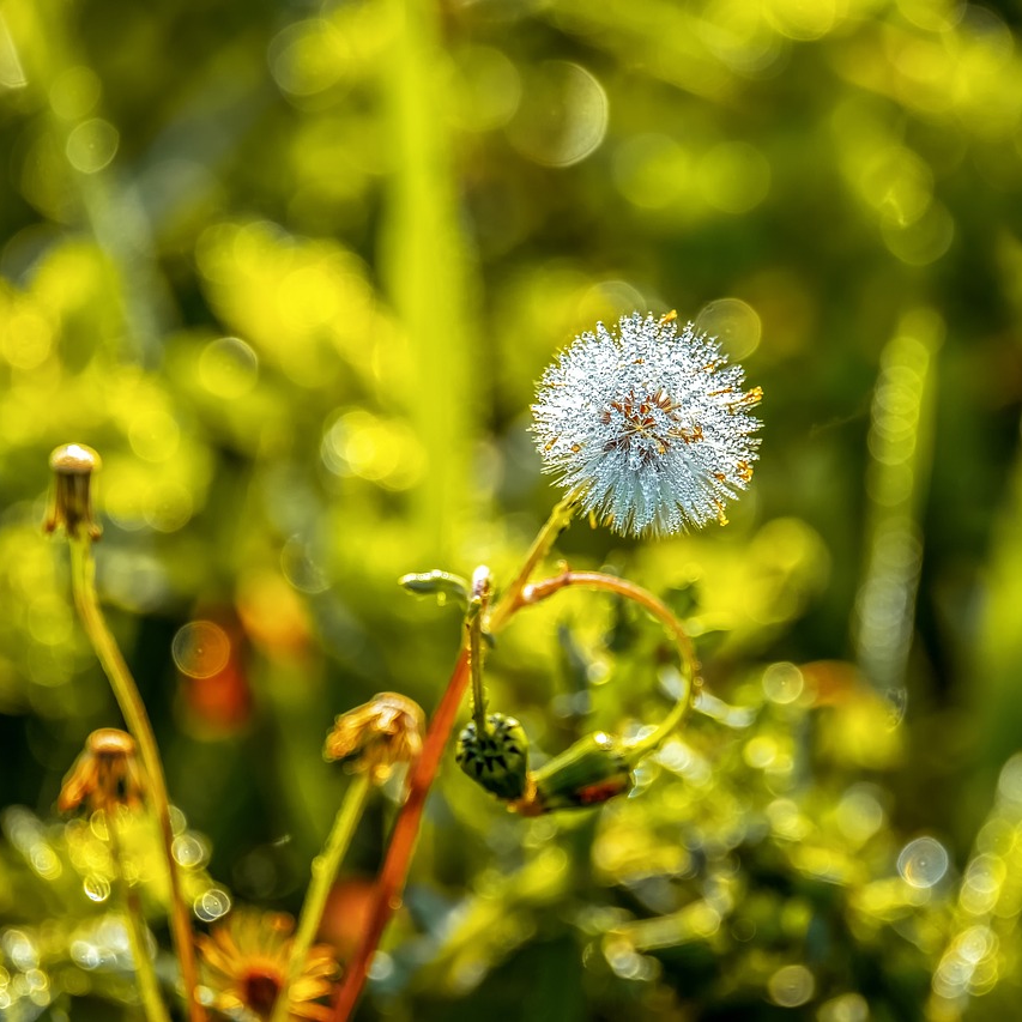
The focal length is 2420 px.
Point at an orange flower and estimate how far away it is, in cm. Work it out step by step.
Position in the image: (264, 967)
Edges: (201, 938), (330, 1007)
Size in pixels = √((330 − 201)² + (1007 − 938)²) = 146 px
Actual size ≈ 1.9 cm
Depth = focal length × actual size / size in pixels = 2420 × 1.9 / 146 = 31.5 cm
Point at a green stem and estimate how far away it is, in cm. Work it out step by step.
Position in the image: (144, 742)
Edges: (79, 534), (199, 1017)
Size in pixels = √((199 − 79)² + (1017 − 534)²) = 498 px
Actual size ≈ 6.2 cm
Depth = focal length × actual size / size in pixels = 2420 × 6.2 / 498 = 30.1 cm
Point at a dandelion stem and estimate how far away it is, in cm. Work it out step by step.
Position in the image: (654, 612)
Edges: (581, 572), (687, 714)
Size in pixels = √((687 − 581)² + (714 − 572)²) = 177 px
Actual size ≈ 2.1 cm
Depth = focal length × actual size / size in pixels = 2420 × 2.1 / 177 = 28.7 cm
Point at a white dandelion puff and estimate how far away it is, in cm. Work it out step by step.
Position in the image: (648, 424)
Edges: (550, 366), (744, 488)
Size in pixels = √((744 − 550)² + (488 − 366)²) = 229 px
Actual size ≈ 2.7 cm
Depth = focal length × actual size / size in pixels = 2420 × 2.7 / 229 = 28.5 cm
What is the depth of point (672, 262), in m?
0.47
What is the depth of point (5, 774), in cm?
39.5
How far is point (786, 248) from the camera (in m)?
0.47
